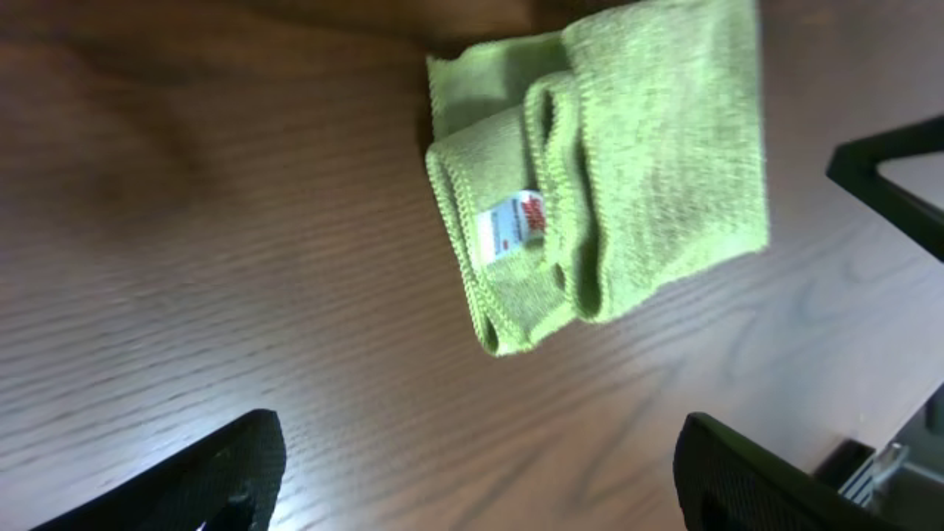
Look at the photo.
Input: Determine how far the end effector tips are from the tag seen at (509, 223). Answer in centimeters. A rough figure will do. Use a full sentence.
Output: The distance separating the tag seen at (509, 223) from the fingertips is 10 cm.
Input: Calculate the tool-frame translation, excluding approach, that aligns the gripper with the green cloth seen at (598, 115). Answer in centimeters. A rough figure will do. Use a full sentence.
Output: The sideways and vertical offset from the gripper's axis to the green cloth seen at (598, 115) is 4 cm right and 5 cm up.
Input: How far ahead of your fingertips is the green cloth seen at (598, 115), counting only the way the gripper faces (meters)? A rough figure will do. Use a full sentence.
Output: In the gripper's forward direction, the gap from the tips to the green cloth seen at (598, 115) measures 0.10 m.
